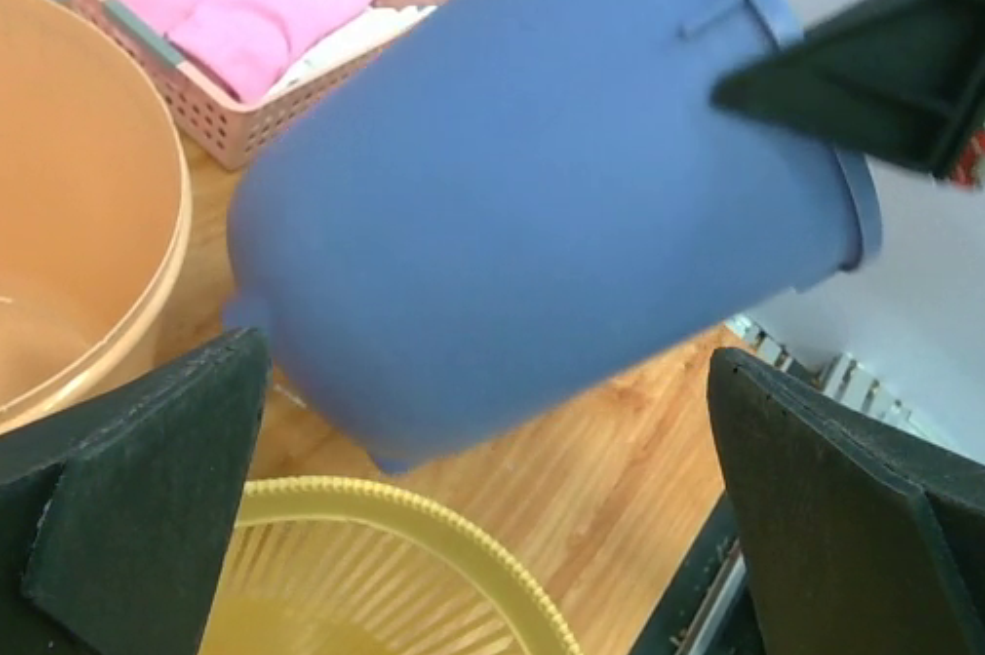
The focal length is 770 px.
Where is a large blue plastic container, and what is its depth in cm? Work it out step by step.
Location: (521, 207)
Edge pixels: (319, 410), (790, 13)
Size in pixels = sqrt((790 - 319)**2 + (410 - 13)**2) = 616 px
True size ~ 26.6 cm
Depth = focal length * true size / size in pixels = 770 * 26.6 / 616 = 33.2 cm
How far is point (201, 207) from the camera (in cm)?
60.0
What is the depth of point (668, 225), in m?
0.307
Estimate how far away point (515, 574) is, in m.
0.218
